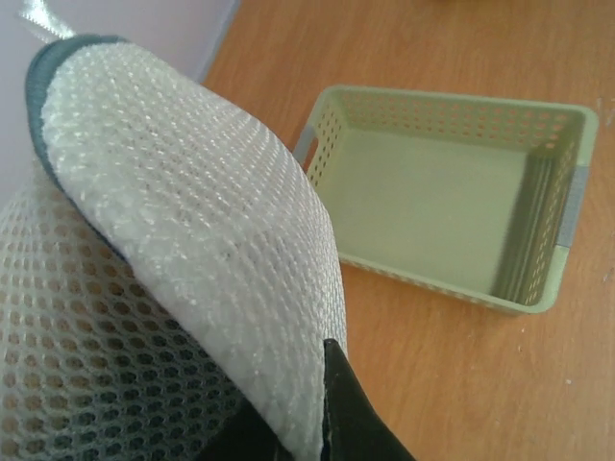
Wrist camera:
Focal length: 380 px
From the camera, the surface at (347,214) is more distant than the surface at (406,403) by 10.1 cm.
From the camera, the surface at (307,64) is more distant than the surface at (472,301) by 24.2 cm.
From the camera, the surface at (282,101) is more distant than the surface at (355,123) by 9.1 cm.
